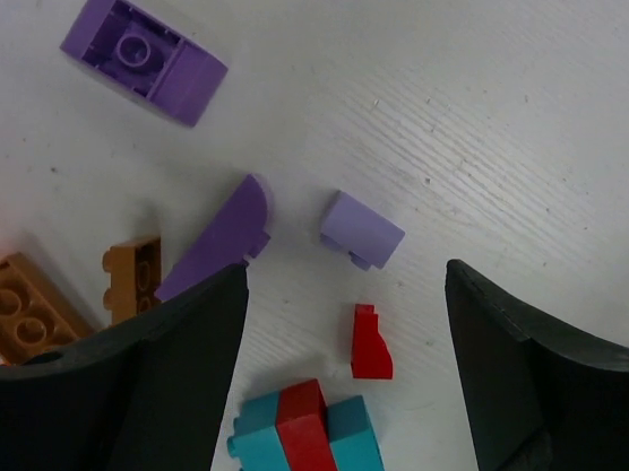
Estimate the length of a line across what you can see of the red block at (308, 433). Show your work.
True size ~ 2.0 cm
Edges: (280, 439), (326, 430)
Size in pixels = sqrt((326 - 280)**2 + (439 - 430)**2) = 47 px
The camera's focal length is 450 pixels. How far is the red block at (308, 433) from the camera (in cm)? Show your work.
Depth = focal length * true size / size in pixels = 450 * 2.0 / 47 = 19.1 cm
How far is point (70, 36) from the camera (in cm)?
18.0
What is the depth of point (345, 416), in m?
0.211
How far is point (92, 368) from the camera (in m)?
0.066
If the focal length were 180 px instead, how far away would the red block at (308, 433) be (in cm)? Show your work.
Depth = focal length * true size / size in pixels = 180 * 2.0 / 47 = 7.7 cm
